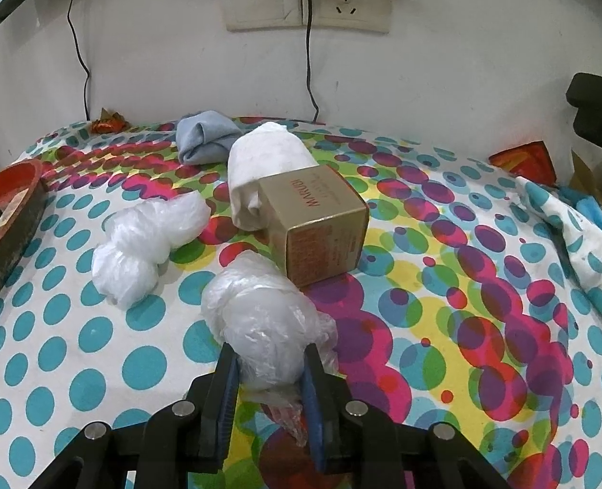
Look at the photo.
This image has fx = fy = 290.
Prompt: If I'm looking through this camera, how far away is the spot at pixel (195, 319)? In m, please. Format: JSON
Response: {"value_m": 0.140}

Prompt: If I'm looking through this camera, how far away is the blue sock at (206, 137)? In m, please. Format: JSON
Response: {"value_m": 0.220}

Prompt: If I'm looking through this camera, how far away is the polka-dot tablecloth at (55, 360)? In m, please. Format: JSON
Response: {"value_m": 0.114}

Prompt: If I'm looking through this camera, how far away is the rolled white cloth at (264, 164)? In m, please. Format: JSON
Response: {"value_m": 0.166}

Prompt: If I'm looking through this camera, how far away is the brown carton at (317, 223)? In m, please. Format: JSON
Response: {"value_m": 0.129}

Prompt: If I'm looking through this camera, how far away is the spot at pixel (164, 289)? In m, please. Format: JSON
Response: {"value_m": 0.154}

